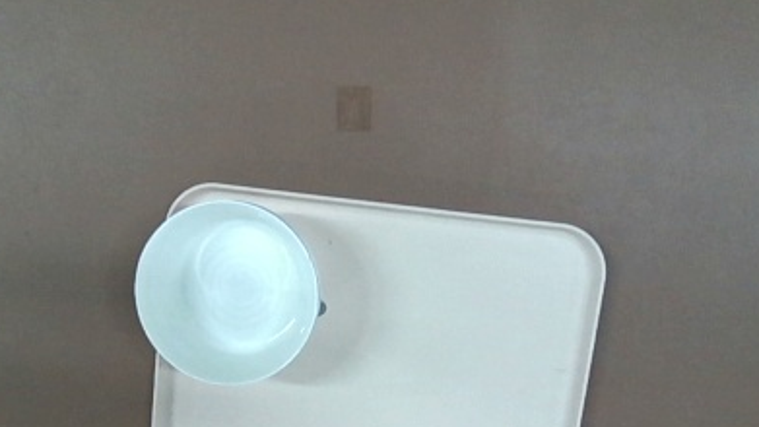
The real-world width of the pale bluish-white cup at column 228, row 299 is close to 118 mm.
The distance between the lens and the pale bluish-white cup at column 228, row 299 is 526 mm.
